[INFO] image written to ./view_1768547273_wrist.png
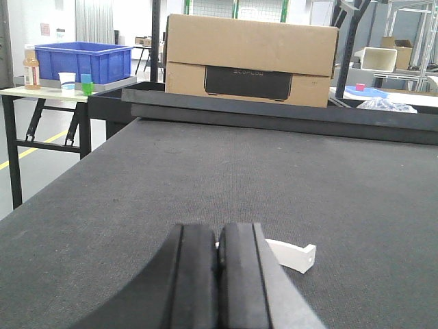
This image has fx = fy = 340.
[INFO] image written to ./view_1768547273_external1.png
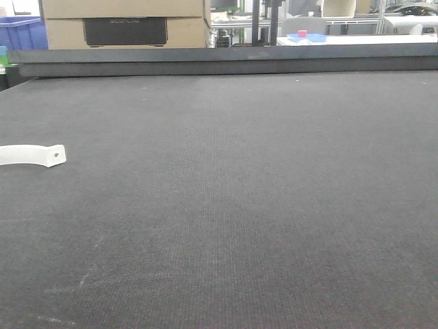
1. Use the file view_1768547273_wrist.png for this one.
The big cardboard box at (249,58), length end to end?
Approx. 0.47m.
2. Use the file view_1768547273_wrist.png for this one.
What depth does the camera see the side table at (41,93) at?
Approx. 1.39m.
